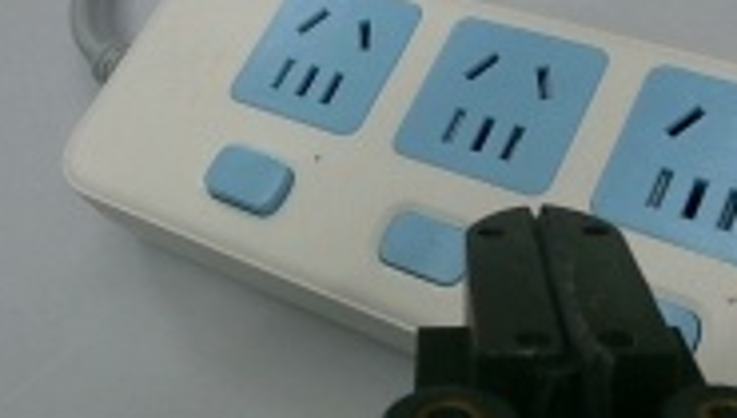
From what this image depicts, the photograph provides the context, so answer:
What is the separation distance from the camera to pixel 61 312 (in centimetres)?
21.9

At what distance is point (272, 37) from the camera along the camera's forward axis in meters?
0.195

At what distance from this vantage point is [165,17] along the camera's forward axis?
0.209 metres

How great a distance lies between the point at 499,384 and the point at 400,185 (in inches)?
3.54

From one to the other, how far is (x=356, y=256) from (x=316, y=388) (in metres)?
0.038

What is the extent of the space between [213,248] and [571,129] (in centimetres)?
7.6

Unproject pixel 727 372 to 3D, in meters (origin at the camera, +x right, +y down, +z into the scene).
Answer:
(0.058, 0.026, 0.133)

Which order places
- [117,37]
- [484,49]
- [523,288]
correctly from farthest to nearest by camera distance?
1. [117,37]
2. [484,49]
3. [523,288]

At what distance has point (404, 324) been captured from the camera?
6.18 inches

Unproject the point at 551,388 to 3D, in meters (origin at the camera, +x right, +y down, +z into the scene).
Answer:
(0.017, 0.017, 0.079)

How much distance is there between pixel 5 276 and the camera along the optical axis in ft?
0.754

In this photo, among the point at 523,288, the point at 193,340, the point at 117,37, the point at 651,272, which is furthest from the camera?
the point at 117,37

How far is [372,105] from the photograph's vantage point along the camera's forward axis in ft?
0.583

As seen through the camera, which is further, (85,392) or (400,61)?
(85,392)

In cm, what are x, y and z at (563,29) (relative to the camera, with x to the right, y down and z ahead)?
(4.0, -3.6, 17.1)

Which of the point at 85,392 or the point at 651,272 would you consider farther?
the point at 85,392

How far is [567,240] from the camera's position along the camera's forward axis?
4.28 inches

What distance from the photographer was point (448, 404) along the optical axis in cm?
7.5

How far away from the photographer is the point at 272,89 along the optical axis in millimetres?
189

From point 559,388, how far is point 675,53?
0.335 feet

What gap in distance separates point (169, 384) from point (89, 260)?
43 millimetres
